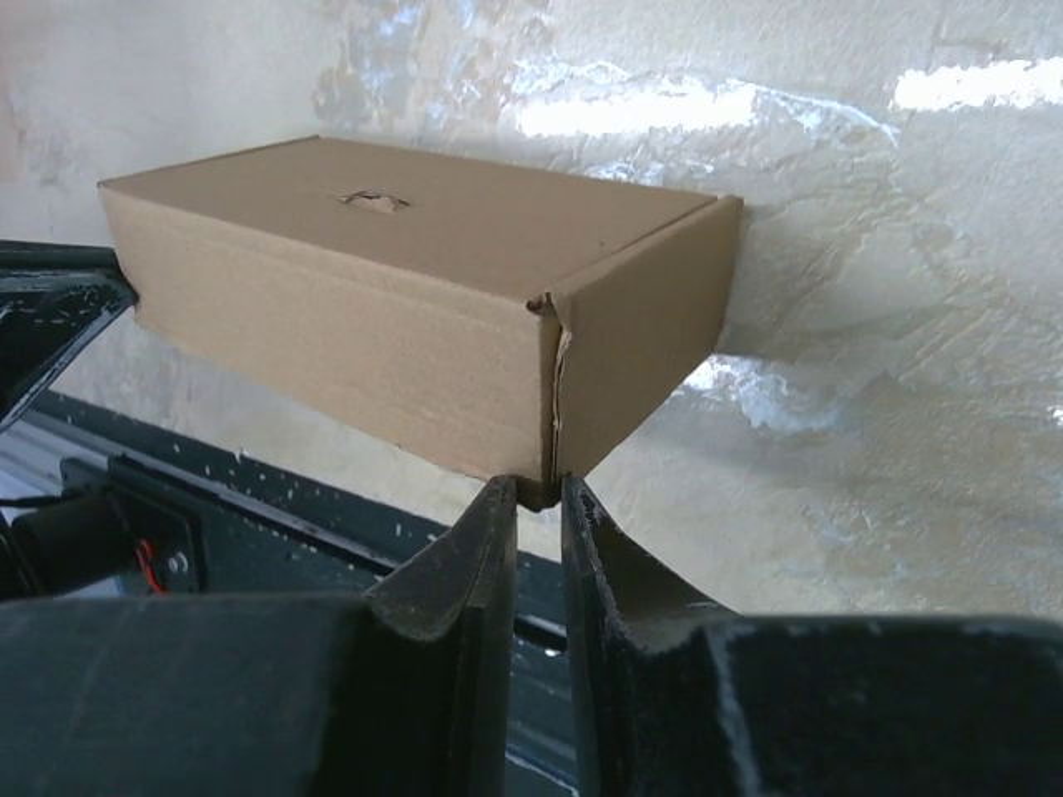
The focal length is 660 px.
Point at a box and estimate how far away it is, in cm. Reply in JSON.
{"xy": [492, 316], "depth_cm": 12.7}
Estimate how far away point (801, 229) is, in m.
0.186
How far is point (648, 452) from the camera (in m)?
0.231
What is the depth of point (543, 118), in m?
0.224
